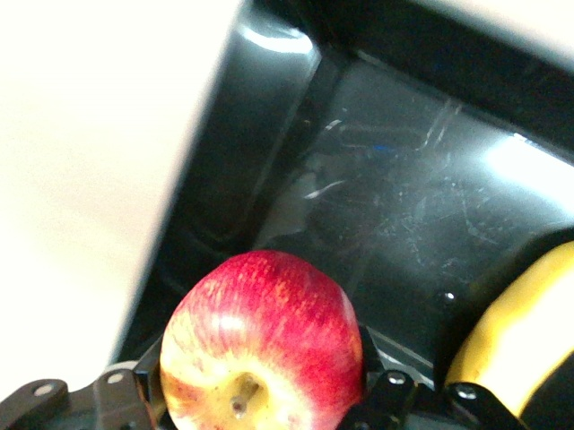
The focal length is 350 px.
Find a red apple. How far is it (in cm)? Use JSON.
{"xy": [260, 331], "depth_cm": 11.0}
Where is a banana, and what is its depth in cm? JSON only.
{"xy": [511, 331], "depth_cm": 19.1}
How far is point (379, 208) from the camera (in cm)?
23.0
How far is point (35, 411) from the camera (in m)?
0.093
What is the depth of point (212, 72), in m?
0.241
